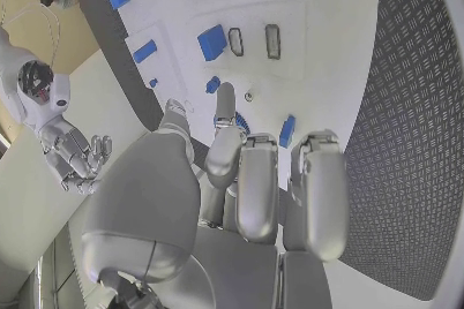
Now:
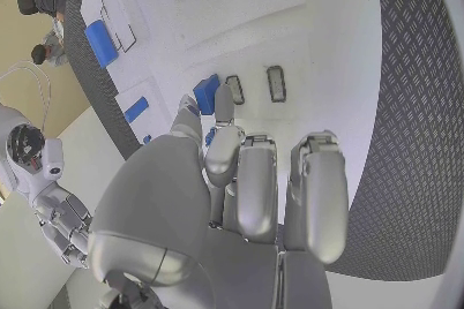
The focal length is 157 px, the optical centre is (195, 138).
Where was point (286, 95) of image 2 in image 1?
[281, 53]
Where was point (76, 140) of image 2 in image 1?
[83, 81]
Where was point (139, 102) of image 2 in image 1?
[147, 44]
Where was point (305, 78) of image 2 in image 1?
[300, 42]
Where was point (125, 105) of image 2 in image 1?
[134, 47]
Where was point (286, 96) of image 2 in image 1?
[281, 54]
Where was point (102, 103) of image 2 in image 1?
[111, 44]
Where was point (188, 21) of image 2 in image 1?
out of view
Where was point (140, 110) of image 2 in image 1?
[148, 52]
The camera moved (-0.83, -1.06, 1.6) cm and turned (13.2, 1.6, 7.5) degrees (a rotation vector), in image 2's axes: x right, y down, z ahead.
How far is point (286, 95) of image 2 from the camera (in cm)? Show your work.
In image 1: (281, 53)
Lens distortion: too large to triangulate
Depth by eye ~ 10.5 cm
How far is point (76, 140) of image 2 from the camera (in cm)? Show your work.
In image 1: (83, 81)
Lens distortion: too large to triangulate
Depth by eye ~ 115.9 cm
